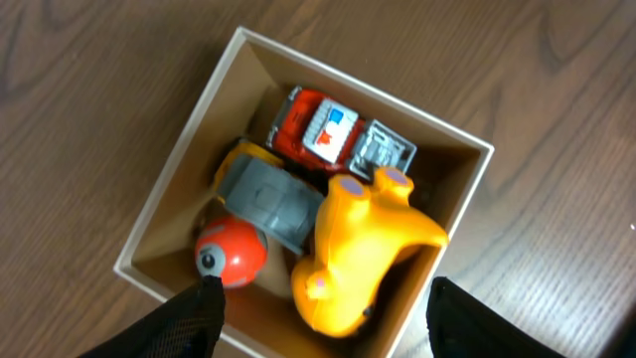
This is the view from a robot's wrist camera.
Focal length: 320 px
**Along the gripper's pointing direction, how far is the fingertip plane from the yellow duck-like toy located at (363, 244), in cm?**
About 8.2 cm, forward only.

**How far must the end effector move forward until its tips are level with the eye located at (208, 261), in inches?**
About 4.5 in along the axis.

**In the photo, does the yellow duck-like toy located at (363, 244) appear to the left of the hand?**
Nope.

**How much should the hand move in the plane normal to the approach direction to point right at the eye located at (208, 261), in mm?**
It's 81 mm left and 84 mm down.

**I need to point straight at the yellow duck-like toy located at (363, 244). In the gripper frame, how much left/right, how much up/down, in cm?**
It's 2.6 cm right and 4.4 cm down.

